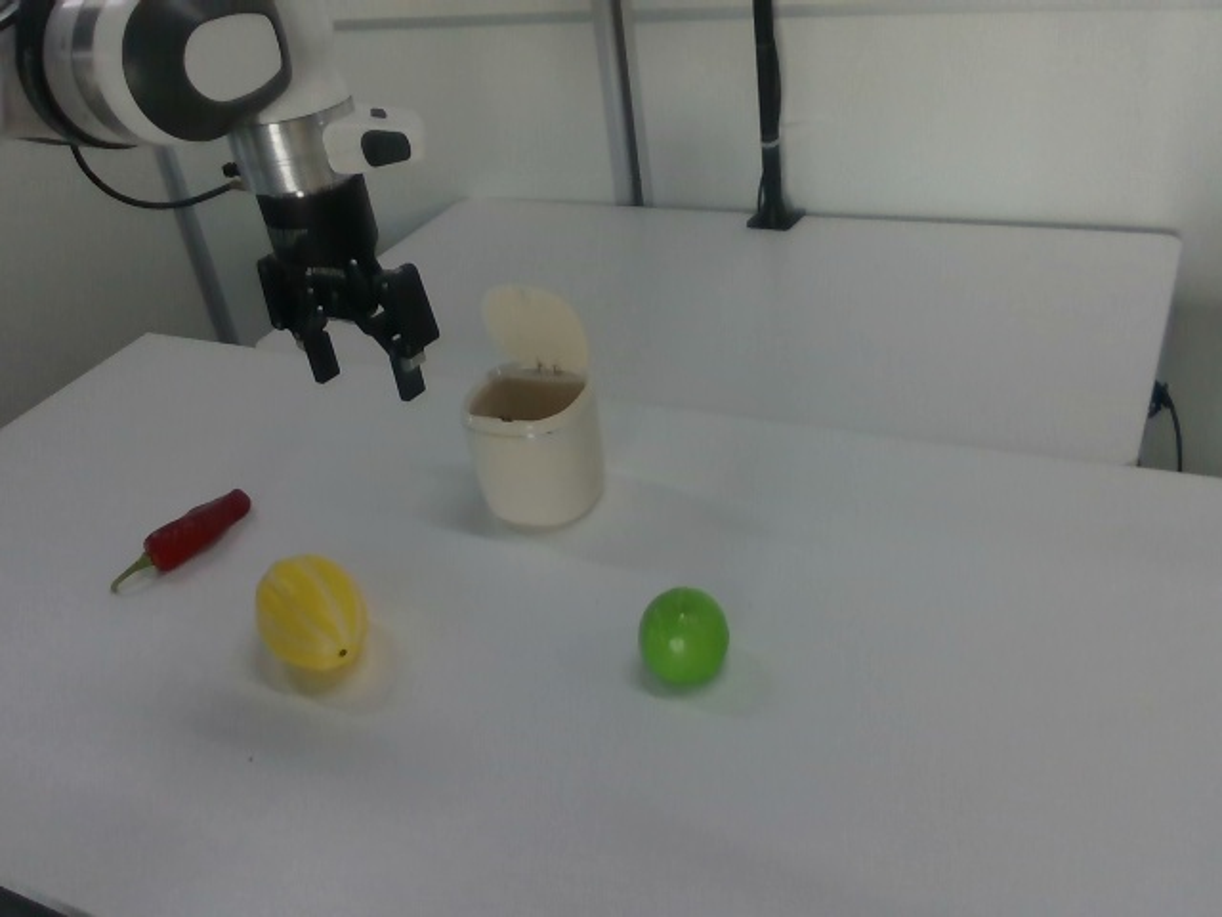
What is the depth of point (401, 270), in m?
0.813
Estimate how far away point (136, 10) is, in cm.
64.5
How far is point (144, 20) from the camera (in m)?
0.645
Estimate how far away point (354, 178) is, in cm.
82.2
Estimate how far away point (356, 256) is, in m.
0.814
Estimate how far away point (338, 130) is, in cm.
76.5
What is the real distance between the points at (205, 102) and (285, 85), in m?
0.079
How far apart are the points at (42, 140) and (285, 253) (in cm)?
16.3
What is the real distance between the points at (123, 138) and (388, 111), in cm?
18.0
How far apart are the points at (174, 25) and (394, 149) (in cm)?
16.9
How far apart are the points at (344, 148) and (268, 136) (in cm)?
4.9
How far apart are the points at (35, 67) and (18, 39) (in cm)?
2.3
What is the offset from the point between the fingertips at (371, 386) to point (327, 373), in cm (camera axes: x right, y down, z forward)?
-3.9, -1.2, 1.9
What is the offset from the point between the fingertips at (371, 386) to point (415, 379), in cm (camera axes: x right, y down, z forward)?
4.1, -0.3, -4.2
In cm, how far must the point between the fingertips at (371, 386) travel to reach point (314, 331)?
6.2
